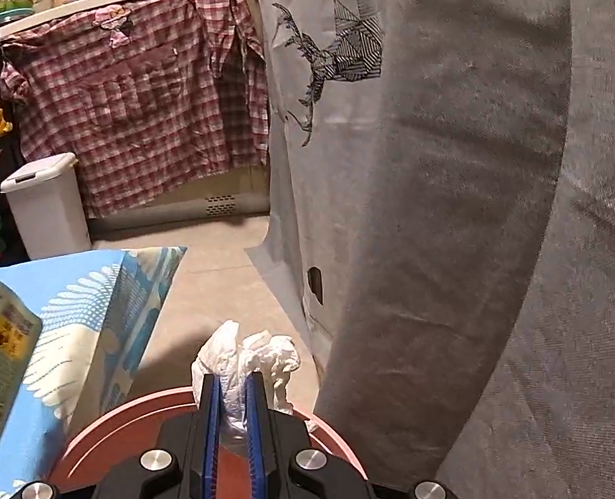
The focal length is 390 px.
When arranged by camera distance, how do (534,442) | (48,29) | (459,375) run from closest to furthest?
(534,442) → (459,375) → (48,29)

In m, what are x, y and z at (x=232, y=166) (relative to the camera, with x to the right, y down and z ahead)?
(-0.227, -0.263, 1.174)

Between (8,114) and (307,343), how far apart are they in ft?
3.725

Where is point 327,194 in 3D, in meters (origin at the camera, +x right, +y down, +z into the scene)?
(0.025, -0.065, 0.450)

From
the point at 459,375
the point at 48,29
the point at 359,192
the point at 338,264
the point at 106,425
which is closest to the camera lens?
the point at 459,375

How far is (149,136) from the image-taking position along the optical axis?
108.1cm

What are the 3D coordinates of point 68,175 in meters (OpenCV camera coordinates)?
(-0.688, -0.240, 0.965)

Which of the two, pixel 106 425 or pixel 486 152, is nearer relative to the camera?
pixel 486 152

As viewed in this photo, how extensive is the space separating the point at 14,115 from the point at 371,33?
117.8 cm

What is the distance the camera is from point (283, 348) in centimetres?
13.6

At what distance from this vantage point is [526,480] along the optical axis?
0.154 meters

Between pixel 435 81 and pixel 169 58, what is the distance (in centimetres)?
105.0

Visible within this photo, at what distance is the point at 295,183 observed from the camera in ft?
1.850

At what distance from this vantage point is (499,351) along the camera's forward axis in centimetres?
20.6

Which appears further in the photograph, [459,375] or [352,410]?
[352,410]

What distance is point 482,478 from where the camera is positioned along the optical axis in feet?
0.641

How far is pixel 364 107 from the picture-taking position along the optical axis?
1.105ft

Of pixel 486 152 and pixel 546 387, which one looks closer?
pixel 546 387

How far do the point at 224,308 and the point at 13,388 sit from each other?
0.739 meters

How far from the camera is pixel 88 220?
3.945 feet

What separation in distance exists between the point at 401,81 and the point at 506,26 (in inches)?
2.82

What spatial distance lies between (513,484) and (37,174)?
3.691 ft

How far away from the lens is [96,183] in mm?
1085
